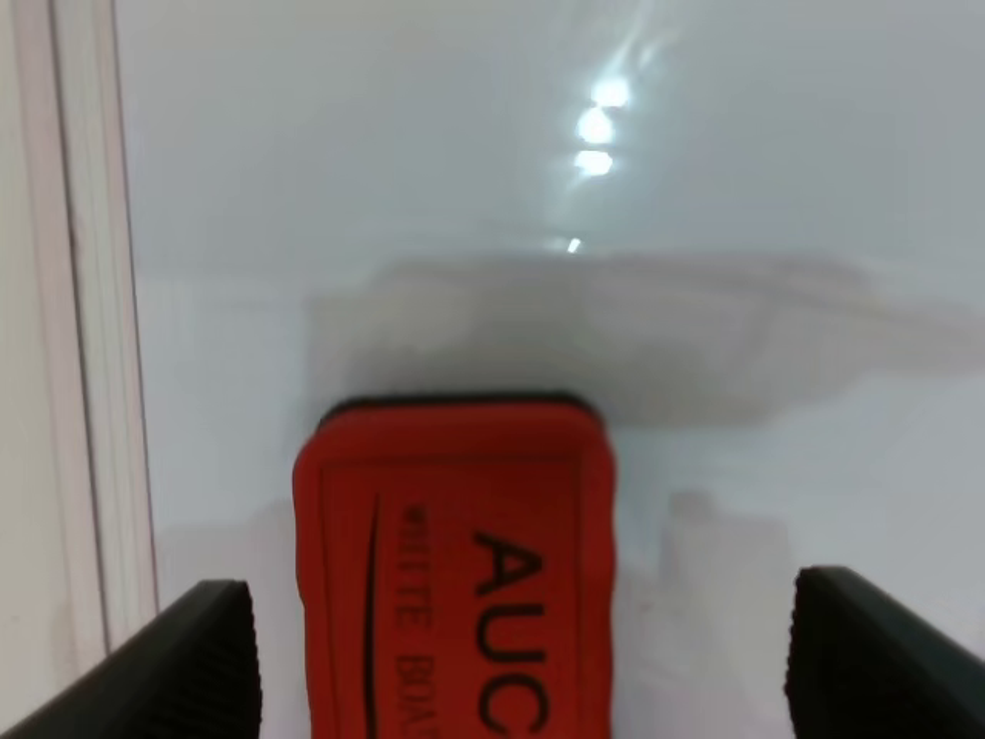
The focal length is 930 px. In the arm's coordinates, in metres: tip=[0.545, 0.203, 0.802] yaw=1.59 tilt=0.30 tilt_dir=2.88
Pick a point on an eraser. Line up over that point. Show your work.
Eraser: pixel (464, 571)
Spot straight below the gripper: (505, 534)
Error right in the picture ~ -0.007 m
Error up in the picture ~ -0.006 m
Picture right, in the arm's axes = (cos(yaw), sin(yaw)) = (cos(1.59), sin(1.59)) = (-0.019, 1.000)
Picture up, in the arm's axes = (-sin(yaw), cos(yaw)) = (-1.000, -0.019)
Move = error right * picture right + error up * picture up = -0.007 * (-0.019, 1.000) + (-0.006) * (-1.000, -0.019) = (0.006, -0.007) m
Goal = tip + move = (0.545, 0.203) + (0.006, -0.007) = (0.551, 0.196) m
Distance to move = sqrt(0.006**2 + (-0.007)**2) = 0.009 m
Lined up to begin with (within 0.02 m)? 0.009 < 0.02, so yes
